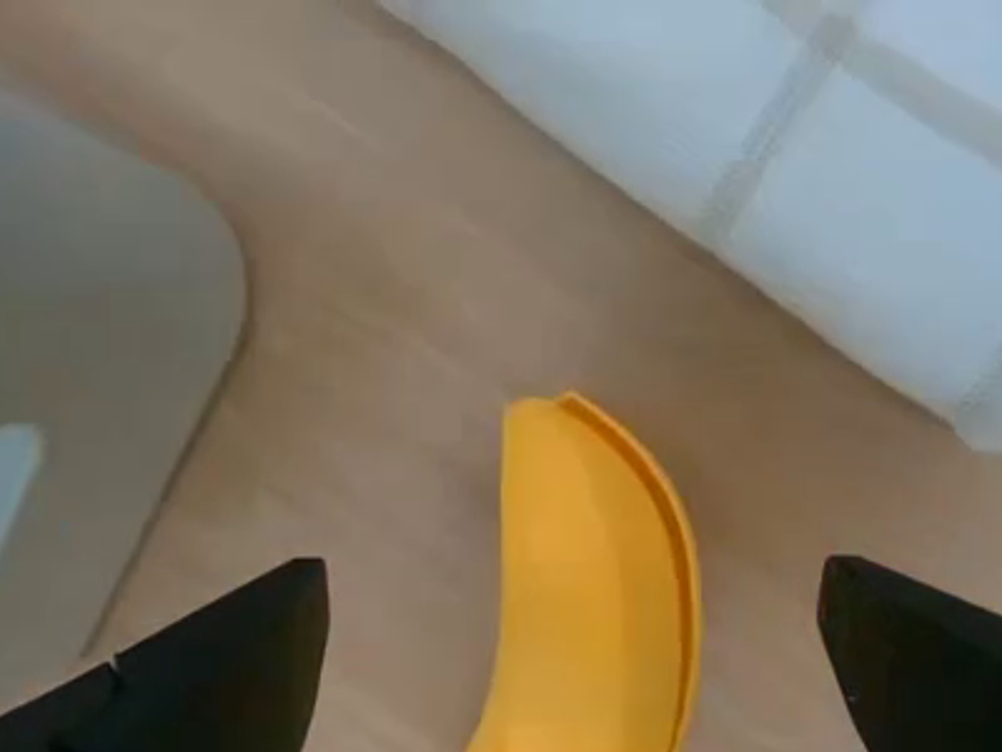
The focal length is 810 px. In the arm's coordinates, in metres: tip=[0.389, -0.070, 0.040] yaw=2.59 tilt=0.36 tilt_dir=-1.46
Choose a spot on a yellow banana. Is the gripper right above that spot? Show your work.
Yellow banana: pixel (577, 665)
Going straight down, the gripper lands at: (603, 564)
Error right in the picture ~ -0.005 m
Error up in the picture ~ -0.017 m
Picture right, in the arm's axes = (cos(yaw), sin(yaw)) = (cos(2.59), sin(2.59)) = (-0.852, 0.524)
Picture up, in the arm's axes = (-sin(yaw), cos(yaw)) = (-0.524, -0.852)
Move = error right * picture right + error up * picture up = -0.005 * (-0.852, 0.524) + (-0.017) * (-0.524, -0.852) = (0.013, 0.012) m
Goal = tip + move = (0.389, -0.070) + (0.013, 0.012) = (0.402, -0.058) m
Distance to move = sqrt(0.013**2 + 0.012**2) = 0.018 m
Lined up (within 0.02 m)? 0.018 < 0.02, so yes
